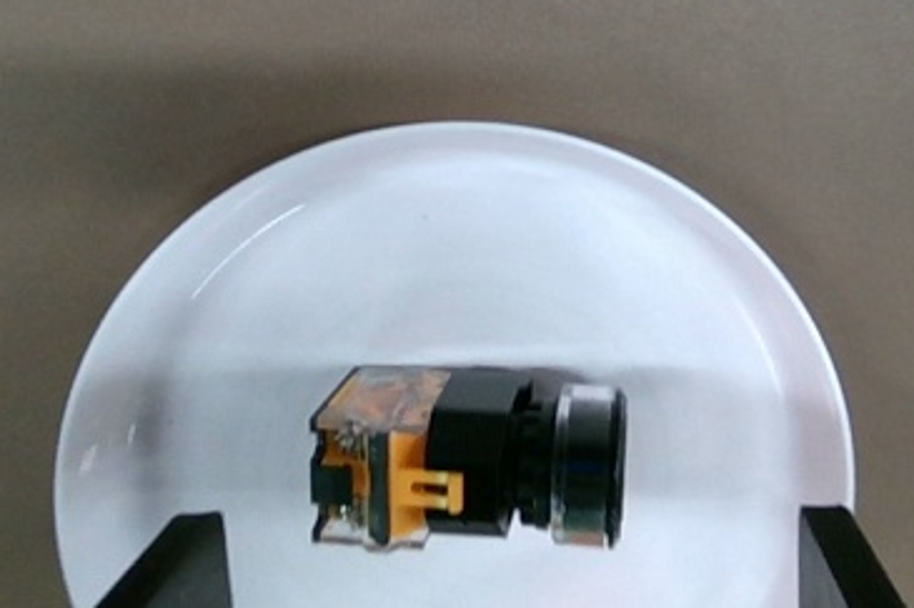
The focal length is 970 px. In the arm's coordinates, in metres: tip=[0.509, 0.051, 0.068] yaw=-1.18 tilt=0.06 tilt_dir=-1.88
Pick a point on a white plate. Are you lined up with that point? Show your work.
White plate: at (424, 243)
Where the gripper would land: (514, 421)
Gap right in the image ≈ -0.021 m
Gap up in the image ≈ 0.033 m
Image right, in the arm's axes = (cos(yaw), sin(yaw)) = (cos(-1.18), sin(-1.18)) = (0.381, -0.925)
Image up, in the arm's axes = (-sin(yaw), cos(yaw)) = (0.925, 0.381)
Move = gap right × image right + gap up × image up = -0.021 × (0.381, -0.925) + 0.033 × (0.925, 0.381) = (0.023, 0.032) m
Goal = tip + move = (0.509, 0.051) + (0.023, 0.032) = (0.532, 0.083) m
Distance to move = √(0.023² + 0.032²) = 0.039 m
Lined up (within 0.02 m)? 0.039 ≥ 0.02, so no
